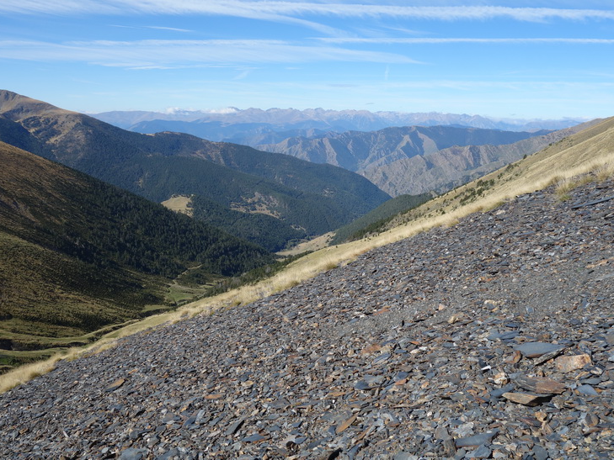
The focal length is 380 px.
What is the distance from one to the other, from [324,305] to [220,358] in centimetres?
451

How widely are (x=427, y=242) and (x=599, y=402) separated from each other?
543 inches

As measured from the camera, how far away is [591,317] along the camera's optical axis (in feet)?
26.6

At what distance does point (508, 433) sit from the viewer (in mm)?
5611

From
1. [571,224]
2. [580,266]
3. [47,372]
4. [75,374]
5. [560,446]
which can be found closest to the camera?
[560,446]

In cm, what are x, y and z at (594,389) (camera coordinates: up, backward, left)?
(-249, -593, -445)

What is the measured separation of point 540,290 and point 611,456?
6.20 meters

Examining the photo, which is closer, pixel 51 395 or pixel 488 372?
pixel 488 372

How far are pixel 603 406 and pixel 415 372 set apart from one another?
327cm

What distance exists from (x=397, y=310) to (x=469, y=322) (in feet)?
9.32

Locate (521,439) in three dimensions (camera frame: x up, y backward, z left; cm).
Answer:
(-299, -542, -305)

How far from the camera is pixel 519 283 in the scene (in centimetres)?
1107

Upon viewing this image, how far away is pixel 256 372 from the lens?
11117 millimetres

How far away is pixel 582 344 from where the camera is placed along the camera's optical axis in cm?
722

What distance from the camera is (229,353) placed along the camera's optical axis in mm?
13535

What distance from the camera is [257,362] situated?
38.7 feet

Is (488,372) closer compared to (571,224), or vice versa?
(488,372)

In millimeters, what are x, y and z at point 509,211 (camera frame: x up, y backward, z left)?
(892, -18599, -9860)

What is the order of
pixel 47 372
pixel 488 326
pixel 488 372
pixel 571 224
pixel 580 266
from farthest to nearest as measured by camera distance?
pixel 47 372, pixel 571 224, pixel 580 266, pixel 488 326, pixel 488 372

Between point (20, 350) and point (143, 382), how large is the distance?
6146 centimetres

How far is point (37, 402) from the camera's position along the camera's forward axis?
1523 centimetres

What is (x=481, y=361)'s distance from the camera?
301 inches

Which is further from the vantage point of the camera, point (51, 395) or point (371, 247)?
point (371, 247)
